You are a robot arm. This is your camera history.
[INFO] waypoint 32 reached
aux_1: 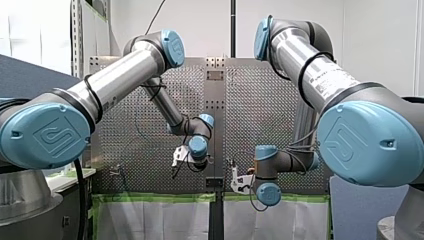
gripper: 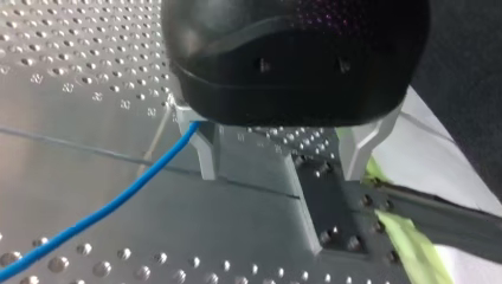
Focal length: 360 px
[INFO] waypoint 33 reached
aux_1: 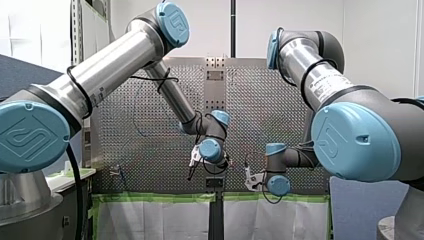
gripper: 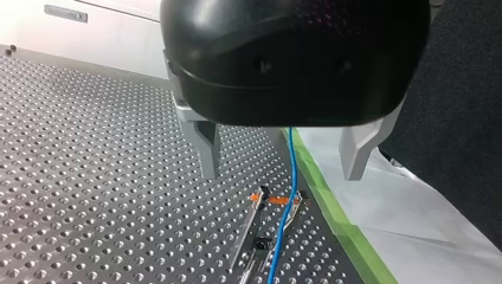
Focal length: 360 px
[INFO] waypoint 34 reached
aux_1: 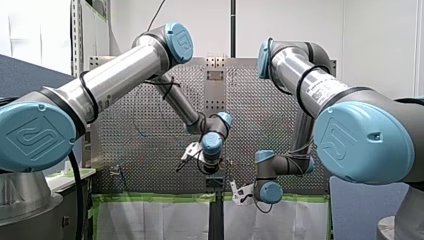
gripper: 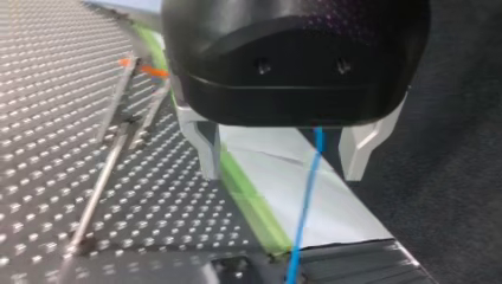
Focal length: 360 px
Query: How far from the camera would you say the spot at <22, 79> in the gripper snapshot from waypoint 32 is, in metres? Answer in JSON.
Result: {"estimate_m": 0.243}
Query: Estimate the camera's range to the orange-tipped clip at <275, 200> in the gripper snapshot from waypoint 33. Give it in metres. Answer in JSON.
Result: {"estimate_m": 0.218}
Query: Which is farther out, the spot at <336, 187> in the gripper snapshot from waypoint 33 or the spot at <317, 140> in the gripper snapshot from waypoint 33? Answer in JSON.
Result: {"estimate": "spot at <317, 140> in the gripper snapshot from waypoint 33"}
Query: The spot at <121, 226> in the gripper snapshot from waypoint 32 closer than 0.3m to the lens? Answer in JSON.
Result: {"estimate": true}
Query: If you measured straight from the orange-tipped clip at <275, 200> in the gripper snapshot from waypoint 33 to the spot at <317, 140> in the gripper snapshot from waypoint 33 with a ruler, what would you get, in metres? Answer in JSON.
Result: {"estimate_m": 0.581}
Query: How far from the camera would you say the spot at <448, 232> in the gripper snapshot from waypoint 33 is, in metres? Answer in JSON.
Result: {"estimate_m": 0.613}
